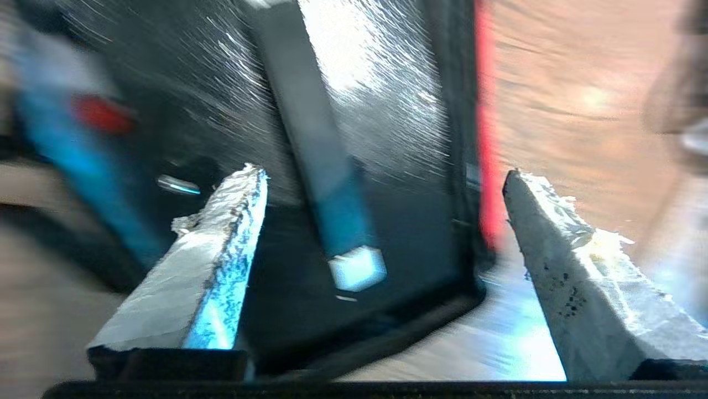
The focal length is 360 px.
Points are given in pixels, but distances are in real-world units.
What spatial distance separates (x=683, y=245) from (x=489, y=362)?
0.374 meters

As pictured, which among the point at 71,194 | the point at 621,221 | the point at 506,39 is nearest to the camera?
the point at 71,194

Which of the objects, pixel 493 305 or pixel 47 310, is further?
pixel 493 305

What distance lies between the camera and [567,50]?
1.353 ft

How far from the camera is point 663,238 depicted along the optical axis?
55.5 cm

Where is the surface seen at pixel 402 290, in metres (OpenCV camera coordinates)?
(0.056, 0.105, 0.429)

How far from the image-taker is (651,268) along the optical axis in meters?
0.571

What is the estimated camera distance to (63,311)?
319 millimetres

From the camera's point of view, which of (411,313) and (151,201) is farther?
(411,313)

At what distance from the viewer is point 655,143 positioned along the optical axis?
1.589ft

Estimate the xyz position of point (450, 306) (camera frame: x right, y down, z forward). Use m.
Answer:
(0.121, 0.133, 0.458)

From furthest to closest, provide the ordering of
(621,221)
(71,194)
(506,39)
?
(621,221), (506,39), (71,194)

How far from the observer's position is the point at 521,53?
1.330 ft

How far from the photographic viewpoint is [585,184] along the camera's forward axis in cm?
48.6

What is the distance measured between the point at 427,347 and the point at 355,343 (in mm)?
105

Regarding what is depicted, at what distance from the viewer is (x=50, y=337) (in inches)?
12.66

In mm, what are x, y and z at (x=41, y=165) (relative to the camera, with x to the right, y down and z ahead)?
(-251, -29, 282)

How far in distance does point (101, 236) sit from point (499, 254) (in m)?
0.431

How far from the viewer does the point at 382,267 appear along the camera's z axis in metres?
0.408

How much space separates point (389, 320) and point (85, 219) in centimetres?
32.9

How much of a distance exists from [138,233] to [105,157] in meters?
0.071

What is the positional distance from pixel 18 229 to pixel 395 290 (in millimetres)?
361

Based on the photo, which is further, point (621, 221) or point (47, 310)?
point (621, 221)
